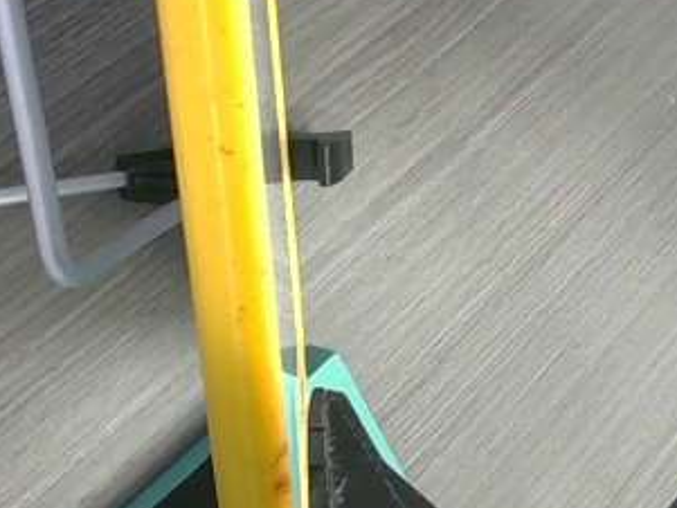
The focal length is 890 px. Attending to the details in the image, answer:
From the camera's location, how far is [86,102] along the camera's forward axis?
255mm

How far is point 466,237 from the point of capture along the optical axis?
0.34m

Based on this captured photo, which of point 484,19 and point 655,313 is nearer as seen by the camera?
point 484,19

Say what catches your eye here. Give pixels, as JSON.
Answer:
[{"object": "wire stand", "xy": [12, 91]}]

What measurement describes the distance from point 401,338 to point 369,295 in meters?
0.02

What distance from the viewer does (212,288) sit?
69 millimetres

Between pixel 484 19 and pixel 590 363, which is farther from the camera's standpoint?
pixel 590 363

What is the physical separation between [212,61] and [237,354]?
0.88 inches

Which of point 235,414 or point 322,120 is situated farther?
point 322,120

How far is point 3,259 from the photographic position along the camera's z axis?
246 mm

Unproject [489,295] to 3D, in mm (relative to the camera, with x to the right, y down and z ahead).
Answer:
(59, 17, 351)

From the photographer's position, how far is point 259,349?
0.07 meters

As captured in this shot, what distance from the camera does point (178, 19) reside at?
6.4 cm

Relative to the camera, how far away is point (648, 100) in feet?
1.28

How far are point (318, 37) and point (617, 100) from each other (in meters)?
0.15

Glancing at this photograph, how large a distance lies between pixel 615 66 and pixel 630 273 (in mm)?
91

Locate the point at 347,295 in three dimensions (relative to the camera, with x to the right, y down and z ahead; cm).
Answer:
(0.3, 1.5, 31.3)

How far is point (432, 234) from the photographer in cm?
33.2
